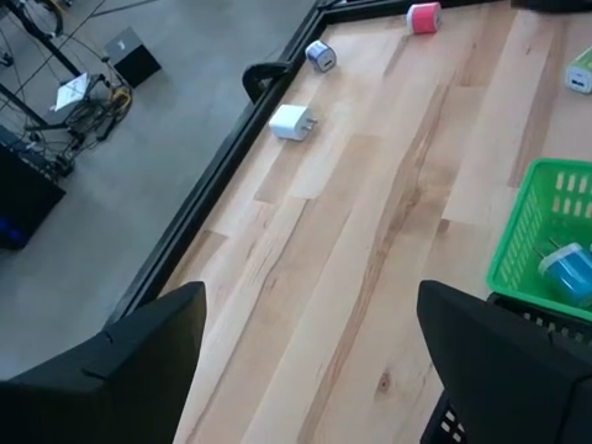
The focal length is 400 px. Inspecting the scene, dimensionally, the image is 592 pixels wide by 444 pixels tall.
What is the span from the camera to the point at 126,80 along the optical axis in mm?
3019

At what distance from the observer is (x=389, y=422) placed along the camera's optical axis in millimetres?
293

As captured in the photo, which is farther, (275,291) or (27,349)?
(27,349)

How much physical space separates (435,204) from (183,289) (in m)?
0.328

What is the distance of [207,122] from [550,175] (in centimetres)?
224.3

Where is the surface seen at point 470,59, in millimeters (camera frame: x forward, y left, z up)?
(470, -201, 187)

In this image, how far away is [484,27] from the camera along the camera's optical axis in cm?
49.1

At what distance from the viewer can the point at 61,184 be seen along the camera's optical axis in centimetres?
266.4

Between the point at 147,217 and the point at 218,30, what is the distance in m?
1.743

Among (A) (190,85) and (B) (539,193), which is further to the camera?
(A) (190,85)

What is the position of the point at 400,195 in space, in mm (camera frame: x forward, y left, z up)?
(404, -103, 26)

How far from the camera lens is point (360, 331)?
0.341m

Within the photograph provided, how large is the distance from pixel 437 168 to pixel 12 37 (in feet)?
19.106

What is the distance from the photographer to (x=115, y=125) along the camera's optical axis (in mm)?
2856

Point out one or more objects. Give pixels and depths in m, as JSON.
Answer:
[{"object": "teal block", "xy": [576, 274], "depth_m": 0.272}]

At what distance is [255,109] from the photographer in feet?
1.860

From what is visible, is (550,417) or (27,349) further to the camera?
(27,349)

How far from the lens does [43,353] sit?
181.7cm
